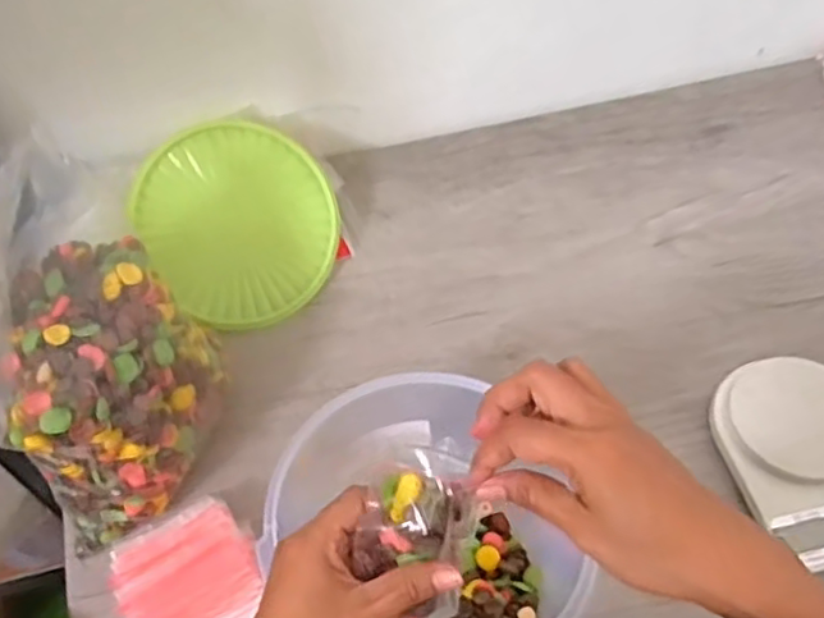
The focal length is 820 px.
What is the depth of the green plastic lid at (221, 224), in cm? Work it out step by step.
Edge pixels: (128, 219), (342, 219)
Actual span ≈ 22.0 cm
Span in the image = 342 − 128 = 214 px
Depth = focal length × actual span / span in the image = 820 × 22.0 / 214 = 84.3 cm
